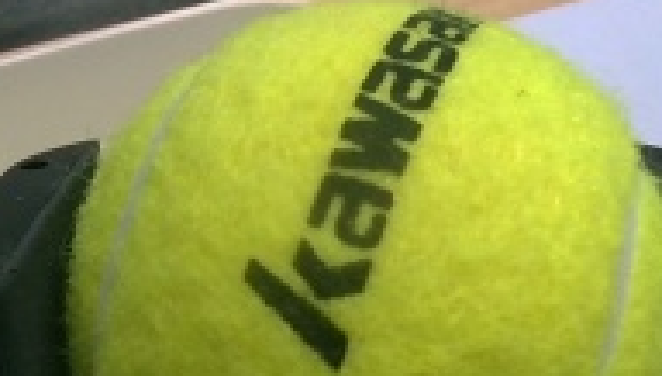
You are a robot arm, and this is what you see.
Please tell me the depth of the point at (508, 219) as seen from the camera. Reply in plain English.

It's roughly 2.7 inches from the lens.

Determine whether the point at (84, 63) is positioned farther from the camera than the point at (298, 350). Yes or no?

yes

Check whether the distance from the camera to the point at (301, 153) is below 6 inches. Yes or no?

yes

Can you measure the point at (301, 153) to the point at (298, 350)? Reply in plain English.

About 0.7 inches.

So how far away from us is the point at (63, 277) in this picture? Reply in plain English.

It's 3.4 inches away.

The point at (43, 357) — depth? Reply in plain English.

That's 3.2 inches.

